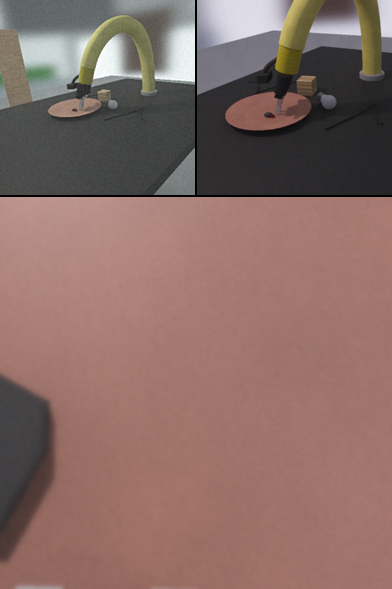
viewer distance to the plate @ (x=204, y=352)	102 millimeters
the spot at (x=363, y=532) to the plate @ (x=204, y=352) dist	34 millimeters
the spot at (x=363, y=532) observed depth	103 millimeters
sensor-to-spot at (x=292, y=558) distance	101 millimeters
the spot at (x=237, y=258) z-depth	104 millimeters
